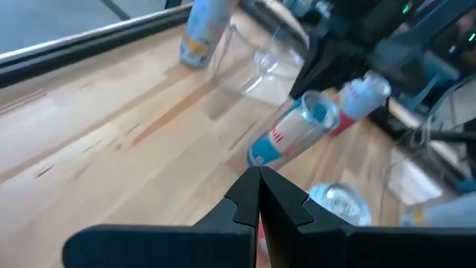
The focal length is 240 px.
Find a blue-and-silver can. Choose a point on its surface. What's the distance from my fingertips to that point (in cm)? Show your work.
Where the fingertips would meet: at (261, 178), depth ≈ 11.0 cm
Blue-and-silver can: at (308, 121), depth ≈ 25.1 cm
Ahead = object depth - fingertip depth = 25.1 - 11.0 = 14.1 cm
Right of the fingertips ≈ 6.1 cm
Down from the fingertips ≈ -3.4 cm
Total distance = √(ahead² + right² + down²) = √(14.1² + 6.1² + (-3.4)²) = 15.7 cm
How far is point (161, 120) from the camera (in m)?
0.328
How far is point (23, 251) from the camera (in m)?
0.202
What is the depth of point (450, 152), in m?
0.635
